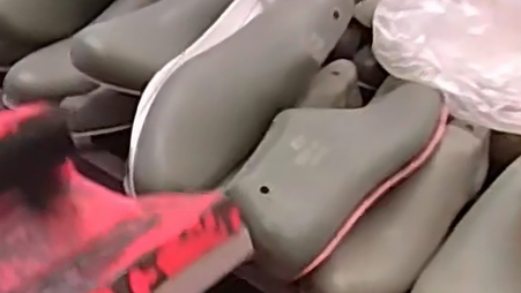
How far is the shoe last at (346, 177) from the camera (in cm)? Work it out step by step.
Opposite edges: (258, 262), (436, 90)
True size ≈ 21.1 cm
Size in the image = √((436 - 258)² + (262 - 90)²) = 248 px
Focal length ≈ 750 px
Depth = focal length · true size / size in the image = 750 · 21.1 / 248 = 63.8 cm
